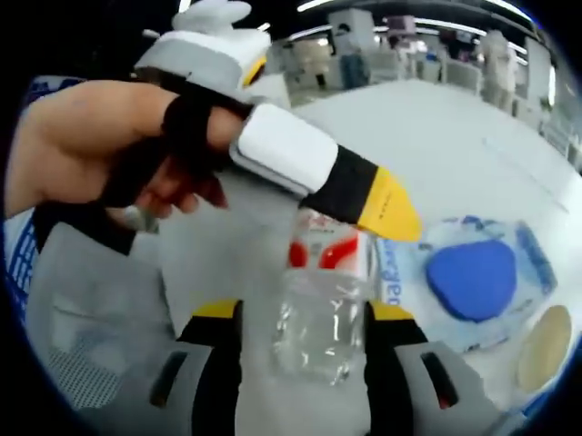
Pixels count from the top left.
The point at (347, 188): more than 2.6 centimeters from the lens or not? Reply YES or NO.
YES
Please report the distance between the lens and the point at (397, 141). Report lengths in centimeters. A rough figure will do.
27 centimeters
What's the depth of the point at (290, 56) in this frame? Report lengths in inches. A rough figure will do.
135 inches
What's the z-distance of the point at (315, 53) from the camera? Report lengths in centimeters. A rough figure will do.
318 centimeters
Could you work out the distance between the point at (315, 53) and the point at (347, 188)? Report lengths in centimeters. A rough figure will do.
487 centimeters
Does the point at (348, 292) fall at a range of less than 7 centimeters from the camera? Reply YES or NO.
NO
